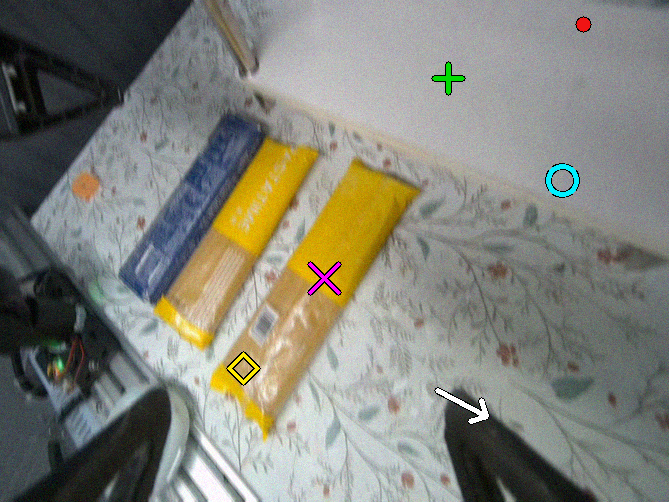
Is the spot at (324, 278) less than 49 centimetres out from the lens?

Yes

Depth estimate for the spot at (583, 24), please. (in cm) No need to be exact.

Approximately 29 centimetres

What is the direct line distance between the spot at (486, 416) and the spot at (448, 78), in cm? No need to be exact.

Approximately 31 centimetres

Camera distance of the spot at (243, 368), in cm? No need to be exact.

Approximately 30 centimetres

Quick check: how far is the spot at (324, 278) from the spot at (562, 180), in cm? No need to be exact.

Approximately 22 centimetres

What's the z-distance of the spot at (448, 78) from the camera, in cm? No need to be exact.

Approximately 30 centimetres

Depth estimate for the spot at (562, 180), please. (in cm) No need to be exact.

Approximately 25 centimetres

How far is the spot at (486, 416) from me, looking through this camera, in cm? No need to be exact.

Approximately 8 centimetres

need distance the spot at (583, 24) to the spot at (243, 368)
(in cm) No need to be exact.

Approximately 46 centimetres

